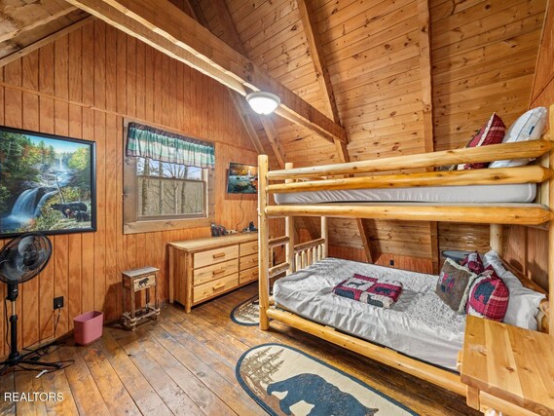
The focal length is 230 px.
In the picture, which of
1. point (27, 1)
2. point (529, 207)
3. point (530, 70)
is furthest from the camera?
point (530, 70)

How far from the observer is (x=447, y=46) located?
7.49 ft

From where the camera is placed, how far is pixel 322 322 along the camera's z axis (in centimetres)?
208

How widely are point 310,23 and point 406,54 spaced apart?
3.82 feet

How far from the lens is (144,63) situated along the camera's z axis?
9.96 ft

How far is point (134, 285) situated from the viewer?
8.79 ft

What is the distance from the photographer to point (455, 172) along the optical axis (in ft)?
4.46

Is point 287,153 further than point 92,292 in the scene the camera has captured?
Yes

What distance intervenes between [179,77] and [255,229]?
2.70 m

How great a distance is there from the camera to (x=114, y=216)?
9.26 ft

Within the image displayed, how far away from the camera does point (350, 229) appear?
4402mm

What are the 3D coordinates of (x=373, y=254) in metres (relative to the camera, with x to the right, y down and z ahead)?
(1.95, 0.94, 4.48)

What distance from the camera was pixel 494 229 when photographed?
8.04 ft

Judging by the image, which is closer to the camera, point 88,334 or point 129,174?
point 88,334

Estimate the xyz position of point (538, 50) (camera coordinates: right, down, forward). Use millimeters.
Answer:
(2375, -1427, 1944)

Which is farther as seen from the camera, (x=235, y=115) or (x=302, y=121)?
(x=235, y=115)

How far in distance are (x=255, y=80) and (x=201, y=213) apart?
7.51 ft

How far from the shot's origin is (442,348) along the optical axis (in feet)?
4.86

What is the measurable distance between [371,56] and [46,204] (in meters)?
3.84

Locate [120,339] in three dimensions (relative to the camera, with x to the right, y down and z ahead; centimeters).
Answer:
(-163, 138, 247)

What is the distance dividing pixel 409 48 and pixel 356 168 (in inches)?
69.8

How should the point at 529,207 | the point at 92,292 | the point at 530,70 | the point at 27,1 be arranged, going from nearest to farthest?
the point at 529,207 < the point at 27,1 < the point at 530,70 < the point at 92,292

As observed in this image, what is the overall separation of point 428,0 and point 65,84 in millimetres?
3706
